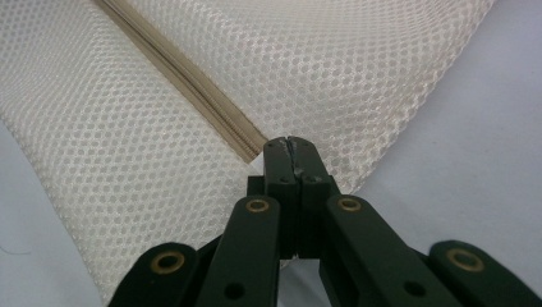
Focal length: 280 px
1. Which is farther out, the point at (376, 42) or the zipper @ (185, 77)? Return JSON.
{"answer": "zipper @ (185, 77)"}
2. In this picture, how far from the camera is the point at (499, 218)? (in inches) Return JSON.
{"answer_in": 3.8}
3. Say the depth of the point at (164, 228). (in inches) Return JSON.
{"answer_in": 3.8}
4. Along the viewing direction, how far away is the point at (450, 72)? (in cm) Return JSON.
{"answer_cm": 12.5}
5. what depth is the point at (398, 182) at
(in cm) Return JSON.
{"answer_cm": 10.8}
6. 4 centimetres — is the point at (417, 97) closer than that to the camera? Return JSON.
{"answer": false}
